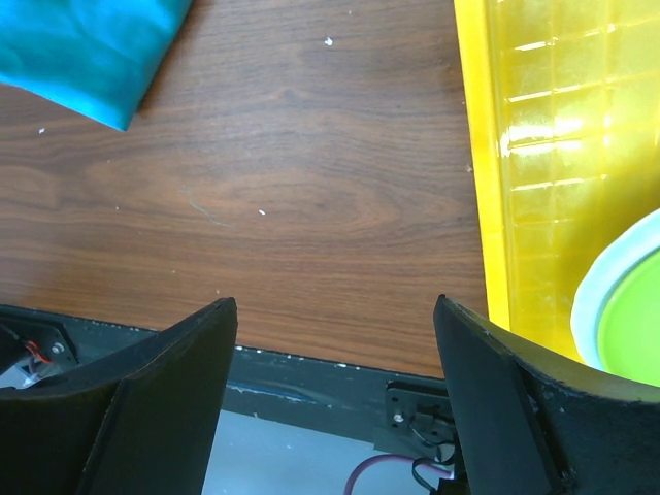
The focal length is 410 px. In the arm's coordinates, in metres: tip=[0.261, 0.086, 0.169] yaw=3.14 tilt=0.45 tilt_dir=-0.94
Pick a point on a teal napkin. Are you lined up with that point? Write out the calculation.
Teal napkin: pixel (88, 56)
Where the gripper would land: (400, 169)
Gap right in the image ≈ -0.220 m
Gap up in the image ≈ 0.071 m
Image right, in the arm's axes = (cos(yaw), sin(yaw)) = (cos(3.14), sin(3.14)) = (-1.000, 0.002)
Image up, in the arm's axes = (-sin(yaw), cos(yaw)) = (-0.002, -1.000)
Move = gap right × image right + gap up × image up = -0.220 × (-1.000, 0.002) + 0.071 × (-0.002, -1.000) = (0.220, -0.071) m
New position = tip + move = (0.261, 0.086) + (0.220, -0.071) = (0.481, 0.015) m
Distance to move = √(0.220² + (-0.071)²) = 0.231 m
Lined up (within 0.02 m)? 0.231 ≥ 0.02, so no
